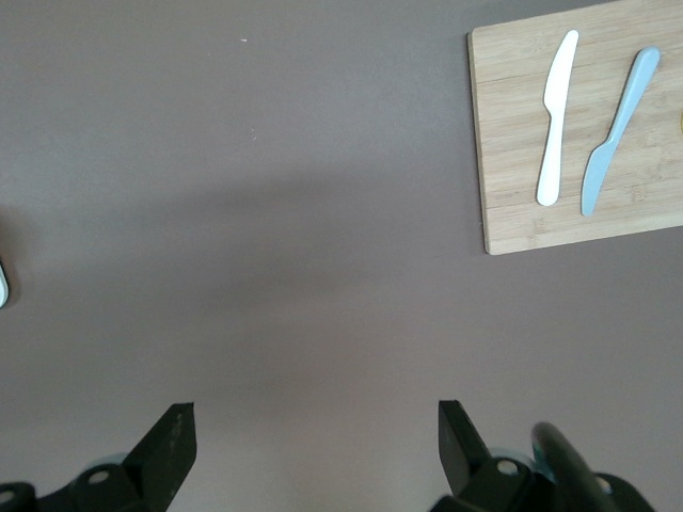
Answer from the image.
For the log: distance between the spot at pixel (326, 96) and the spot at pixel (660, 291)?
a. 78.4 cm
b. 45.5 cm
b. 45.5 cm
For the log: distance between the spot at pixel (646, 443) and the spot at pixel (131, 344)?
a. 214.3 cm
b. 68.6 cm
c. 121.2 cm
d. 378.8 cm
b. 68.6 cm
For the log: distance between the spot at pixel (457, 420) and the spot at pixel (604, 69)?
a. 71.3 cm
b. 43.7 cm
b. 43.7 cm
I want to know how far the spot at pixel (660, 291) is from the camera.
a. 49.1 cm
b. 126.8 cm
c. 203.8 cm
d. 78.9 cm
a. 49.1 cm
